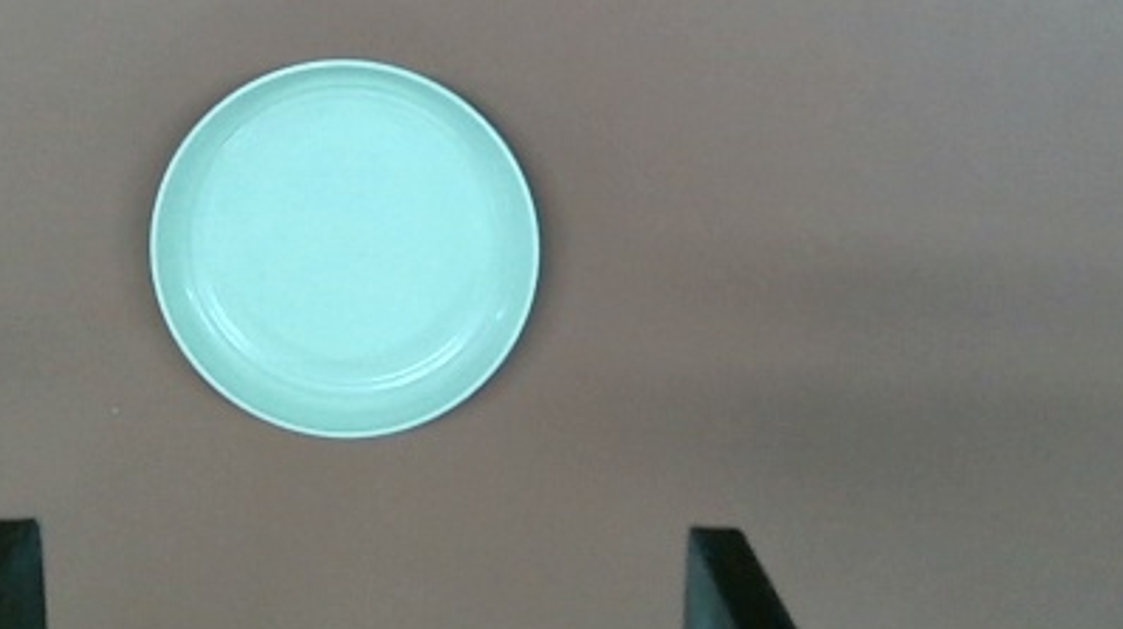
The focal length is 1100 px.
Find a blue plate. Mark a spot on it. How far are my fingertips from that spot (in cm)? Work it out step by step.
Where the fingertips would meet: at (375, 551), depth ≈ 16.4 cm
Blue plate: at (342, 218), depth ≈ 57.7 cm
Forward = object depth − fingertip depth = 57.7 − 16.4 = 41.3 cm
Right of the fingertips ≈ -4.4 cm
Down from the fingertips ≈ -2.6 cm
Total distance = √(forward² + right² + down²) = √(41.3² + (-4.4)² + (-2.6)²) = 41.6 cm
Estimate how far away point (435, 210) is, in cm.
57.6
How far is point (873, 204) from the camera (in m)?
0.578
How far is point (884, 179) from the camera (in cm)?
57.6
